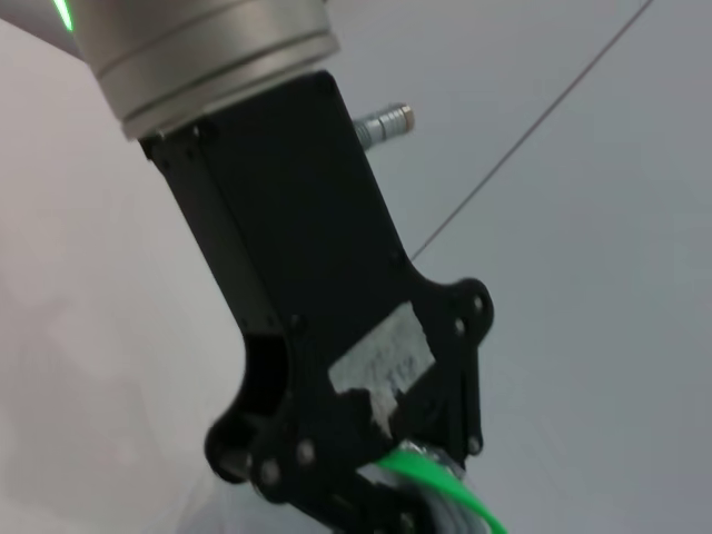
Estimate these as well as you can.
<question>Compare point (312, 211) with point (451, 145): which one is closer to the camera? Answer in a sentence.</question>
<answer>Point (312, 211) is closer.</answer>
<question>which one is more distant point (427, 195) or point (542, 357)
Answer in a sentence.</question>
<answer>Point (427, 195) is deeper.</answer>
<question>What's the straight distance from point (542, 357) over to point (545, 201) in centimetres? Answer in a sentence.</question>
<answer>It comes to 9.9 centimetres.</answer>
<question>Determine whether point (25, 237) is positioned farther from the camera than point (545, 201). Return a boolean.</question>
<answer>False</answer>
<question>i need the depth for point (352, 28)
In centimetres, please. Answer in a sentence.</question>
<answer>Its depth is about 62.2 centimetres.</answer>
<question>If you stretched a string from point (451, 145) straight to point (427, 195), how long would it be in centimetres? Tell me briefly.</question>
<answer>Roughly 4.0 centimetres.</answer>
